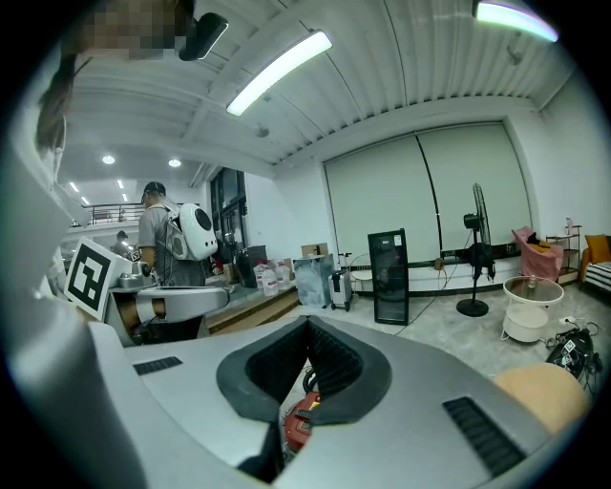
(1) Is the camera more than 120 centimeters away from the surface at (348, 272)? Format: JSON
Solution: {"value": true}
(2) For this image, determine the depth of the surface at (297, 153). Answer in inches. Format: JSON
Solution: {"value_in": 105.5}
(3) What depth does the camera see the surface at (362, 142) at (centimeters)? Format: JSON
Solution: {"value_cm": 214.8}
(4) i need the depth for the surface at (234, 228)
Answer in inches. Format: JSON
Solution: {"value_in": 198.9}
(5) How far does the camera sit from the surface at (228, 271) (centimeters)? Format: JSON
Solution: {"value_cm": 379.2}
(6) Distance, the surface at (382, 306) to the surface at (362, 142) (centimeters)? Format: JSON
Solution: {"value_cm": 262.1}
